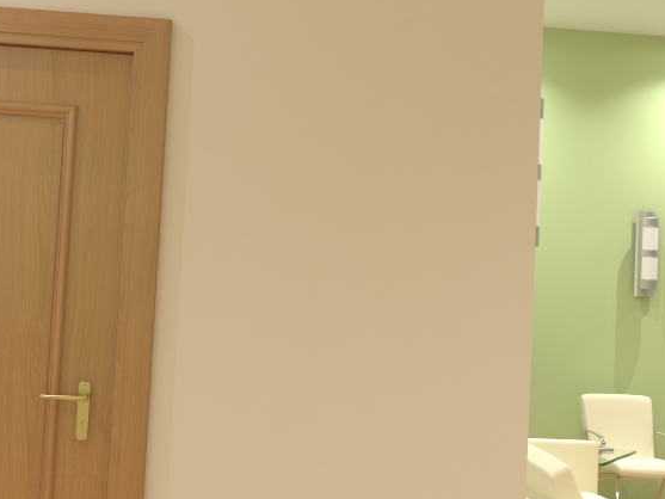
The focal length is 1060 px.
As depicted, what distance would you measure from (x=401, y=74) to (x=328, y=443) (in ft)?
3.39

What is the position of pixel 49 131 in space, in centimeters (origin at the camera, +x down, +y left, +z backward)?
(-32, 76, -285)

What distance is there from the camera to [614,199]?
23.6ft

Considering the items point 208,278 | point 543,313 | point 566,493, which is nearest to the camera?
point 208,278

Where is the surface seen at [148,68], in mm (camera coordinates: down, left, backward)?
(-487, 495, -2856)

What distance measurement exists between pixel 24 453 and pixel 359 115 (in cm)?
127

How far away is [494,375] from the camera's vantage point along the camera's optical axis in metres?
2.92

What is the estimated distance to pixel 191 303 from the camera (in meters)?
2.85

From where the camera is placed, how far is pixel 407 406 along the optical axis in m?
2.89

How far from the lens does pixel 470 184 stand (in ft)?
9.65

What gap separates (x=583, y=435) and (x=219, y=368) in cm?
479

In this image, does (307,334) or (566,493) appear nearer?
(307,334)

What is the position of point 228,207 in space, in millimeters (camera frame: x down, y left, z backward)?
(-115, 282, -2877)

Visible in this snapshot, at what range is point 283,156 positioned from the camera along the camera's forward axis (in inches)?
114

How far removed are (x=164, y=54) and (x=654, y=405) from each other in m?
5.29

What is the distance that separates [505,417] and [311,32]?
119 cm

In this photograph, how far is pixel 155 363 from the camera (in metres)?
2.84

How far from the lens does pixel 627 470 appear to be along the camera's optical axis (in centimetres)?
635

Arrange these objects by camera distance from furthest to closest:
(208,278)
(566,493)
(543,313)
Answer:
(543,313) → (566,493) → (208,278)

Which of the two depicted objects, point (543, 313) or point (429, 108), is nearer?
point (429, 108)

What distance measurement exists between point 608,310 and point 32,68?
16.9 feet

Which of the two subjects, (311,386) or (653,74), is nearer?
(311,386)

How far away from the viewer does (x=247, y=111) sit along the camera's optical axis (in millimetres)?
2894
